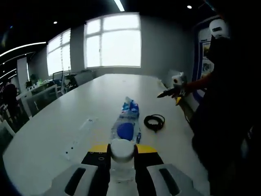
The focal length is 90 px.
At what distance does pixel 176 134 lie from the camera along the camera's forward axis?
14.01 inches

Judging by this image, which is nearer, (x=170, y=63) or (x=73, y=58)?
(x=170, y=63)

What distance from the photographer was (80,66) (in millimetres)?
2517

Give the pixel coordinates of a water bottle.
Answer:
(122, 157)

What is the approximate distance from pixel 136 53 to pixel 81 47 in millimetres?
1878

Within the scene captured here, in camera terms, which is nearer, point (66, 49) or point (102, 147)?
point (102, 147)

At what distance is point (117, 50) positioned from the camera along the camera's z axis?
211.3 centimetres

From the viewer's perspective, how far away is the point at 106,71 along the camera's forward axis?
7.919 feet

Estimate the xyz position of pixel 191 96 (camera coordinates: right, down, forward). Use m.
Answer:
(1.755, -0.196, 1.846)

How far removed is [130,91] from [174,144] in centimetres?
63.6

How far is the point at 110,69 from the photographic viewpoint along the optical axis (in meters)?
2.362

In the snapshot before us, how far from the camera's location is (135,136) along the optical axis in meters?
0.360

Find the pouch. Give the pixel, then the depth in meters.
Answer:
(126, 130), 0.386 meters

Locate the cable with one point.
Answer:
(154, 122)

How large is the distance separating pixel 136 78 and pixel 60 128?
120.2 cm

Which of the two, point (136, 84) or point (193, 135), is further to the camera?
point (136, 84)

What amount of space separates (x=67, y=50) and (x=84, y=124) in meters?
3.620

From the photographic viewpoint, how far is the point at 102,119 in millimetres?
484

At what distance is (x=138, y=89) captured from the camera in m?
0.878

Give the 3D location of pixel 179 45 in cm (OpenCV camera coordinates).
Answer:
(134.3, -145.7, 150.4)
